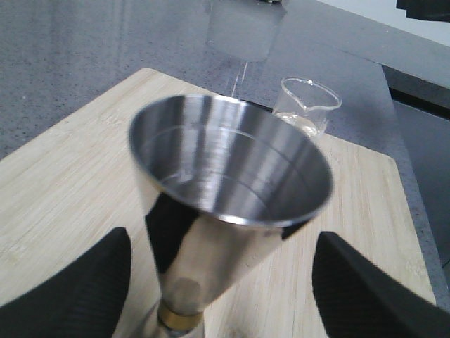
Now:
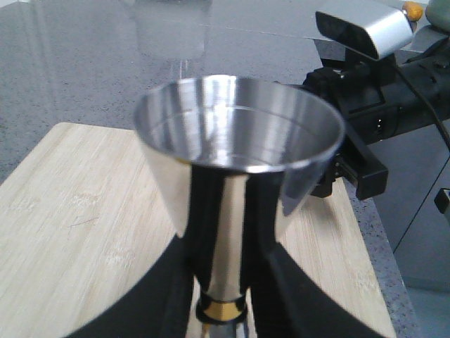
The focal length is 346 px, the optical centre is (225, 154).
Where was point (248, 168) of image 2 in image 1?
moved
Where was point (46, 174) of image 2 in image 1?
[132, 103]
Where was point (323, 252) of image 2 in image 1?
[377, 233]
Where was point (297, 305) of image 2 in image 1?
on the gripper
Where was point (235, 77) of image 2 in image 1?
moved
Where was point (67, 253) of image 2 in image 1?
hidden
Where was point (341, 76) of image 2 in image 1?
moved
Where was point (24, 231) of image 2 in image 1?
[110, 139]
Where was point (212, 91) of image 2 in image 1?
moved
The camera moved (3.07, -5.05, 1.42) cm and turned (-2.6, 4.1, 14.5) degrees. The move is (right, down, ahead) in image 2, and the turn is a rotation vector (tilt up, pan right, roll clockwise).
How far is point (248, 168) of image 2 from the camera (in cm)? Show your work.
Same point in image 1: it moved, so can't triangulate
Depth ≈ 6.2 cm
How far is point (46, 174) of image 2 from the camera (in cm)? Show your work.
Same point in image 1: (132, 103)
Lens distortion: small
With the camera's turn undone = (132, 103) rotated by (2.6, -4.1, -14.5) degrees = (92, 115)
Parallax in y = 115 - 174 = -59 px
Pixels from centre = 115 - 154 = -39 px
Depth = (focal length · move down - pixels from centre · move ahead) / parallax = (346 · (-5.05) - (-39) · 1.42) / (-59) = (-1747.3 - (-55.38)) / (-59) = -1691.92 / (-59) = 28.7 cm
